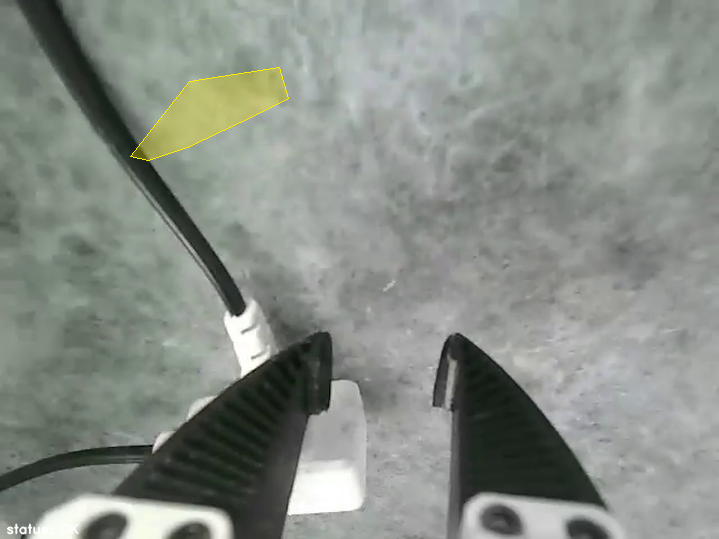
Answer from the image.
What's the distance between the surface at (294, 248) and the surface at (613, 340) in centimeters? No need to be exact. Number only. 9
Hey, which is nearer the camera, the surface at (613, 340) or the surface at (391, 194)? surface at (391, 194)
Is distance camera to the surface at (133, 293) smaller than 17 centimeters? Yes.
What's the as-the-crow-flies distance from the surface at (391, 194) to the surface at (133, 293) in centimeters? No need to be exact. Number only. 7
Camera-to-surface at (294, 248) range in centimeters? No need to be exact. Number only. 12
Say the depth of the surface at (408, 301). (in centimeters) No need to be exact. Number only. 13
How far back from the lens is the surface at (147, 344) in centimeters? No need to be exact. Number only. 13
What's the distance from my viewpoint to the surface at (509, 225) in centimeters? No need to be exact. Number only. 12
